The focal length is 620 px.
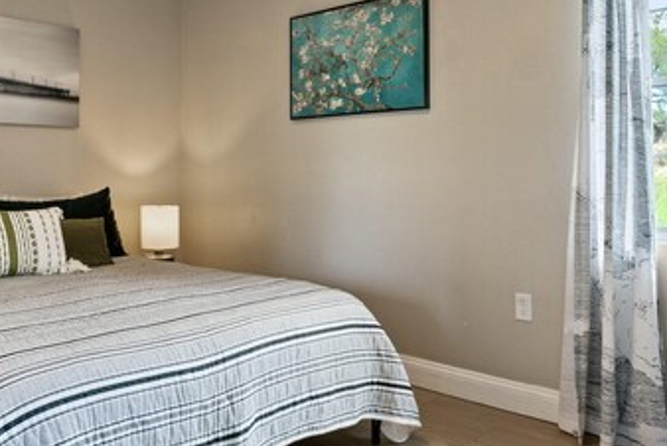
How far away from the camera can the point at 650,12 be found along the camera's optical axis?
99.6 inches

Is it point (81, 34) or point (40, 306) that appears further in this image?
point (81, 34)

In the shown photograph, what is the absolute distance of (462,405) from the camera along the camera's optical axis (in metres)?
3.01

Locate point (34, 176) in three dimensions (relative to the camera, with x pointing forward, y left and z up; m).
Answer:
(3.52, 1.78, 0.28)

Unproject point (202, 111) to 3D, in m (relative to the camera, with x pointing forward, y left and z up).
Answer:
(4.20, 0.92, 0.78)

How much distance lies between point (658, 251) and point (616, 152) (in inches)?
16.6

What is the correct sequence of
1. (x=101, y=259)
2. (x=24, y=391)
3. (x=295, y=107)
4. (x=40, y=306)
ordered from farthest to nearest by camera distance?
(x=295, y=107) → (x=101, y=259) → (x=40, y=306) → (x=24, y=391)

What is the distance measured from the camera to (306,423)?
7.26ft

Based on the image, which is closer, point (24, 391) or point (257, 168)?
point (24, 391)

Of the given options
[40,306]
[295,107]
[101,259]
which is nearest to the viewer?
[40,306]

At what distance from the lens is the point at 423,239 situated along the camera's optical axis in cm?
319

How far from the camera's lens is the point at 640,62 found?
2450 mm

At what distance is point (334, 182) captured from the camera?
11.6 feet

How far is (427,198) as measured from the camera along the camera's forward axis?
124 inches

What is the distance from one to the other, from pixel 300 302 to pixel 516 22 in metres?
1.62

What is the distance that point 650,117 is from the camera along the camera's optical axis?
2471 millimetres

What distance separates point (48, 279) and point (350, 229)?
5.23 ft

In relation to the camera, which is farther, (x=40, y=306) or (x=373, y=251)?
(x=373, y=251)

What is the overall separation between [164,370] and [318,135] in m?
2.08

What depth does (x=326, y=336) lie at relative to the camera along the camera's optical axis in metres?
2.27

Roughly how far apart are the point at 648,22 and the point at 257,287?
1.86 metres

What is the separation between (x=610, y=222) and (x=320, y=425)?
138 cm

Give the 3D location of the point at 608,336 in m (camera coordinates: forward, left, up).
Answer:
(2.50, -1.06, -0.44)
